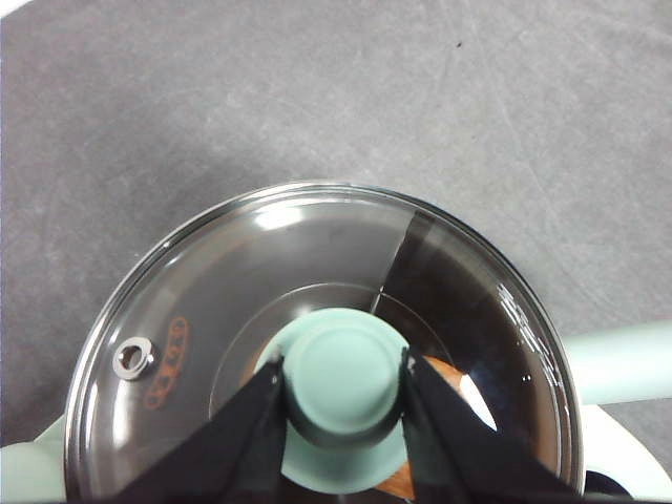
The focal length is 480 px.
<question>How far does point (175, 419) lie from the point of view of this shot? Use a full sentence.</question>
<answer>By my estimate, point (175, 419) is 16.4 centimetres from the camera.</answer>
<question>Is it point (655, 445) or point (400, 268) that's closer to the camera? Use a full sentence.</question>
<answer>Between point (655, 445) and point (400, 268), the one more in the foreground is point (400, 268).</answer>
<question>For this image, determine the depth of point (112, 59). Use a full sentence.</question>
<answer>Point (112, 59) appears at a camera distance of 37.8 centimetres.</answer>
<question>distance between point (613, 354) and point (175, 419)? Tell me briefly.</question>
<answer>Straight-line distance, point (613, 354) to point (175, 419): 16.6 centimetres.</answer>
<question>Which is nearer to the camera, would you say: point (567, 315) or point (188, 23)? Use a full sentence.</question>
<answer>Of the two, point (567, 315) and point (188, 23), the one nearest the camera is point (567, 315).</answer>
